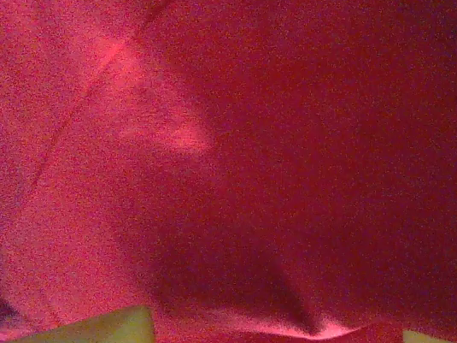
(1) How far up or down in the gripper frame must the TCP shift to be aligned with the red cloth near [282, 160]?
Solution: Up: 4.2 cm.
(2) Along the line the hand is pointing, how far ahead of the fingertips does the red cloth near [282, 160] lie?
Solution: Roughly 1.5 cm.
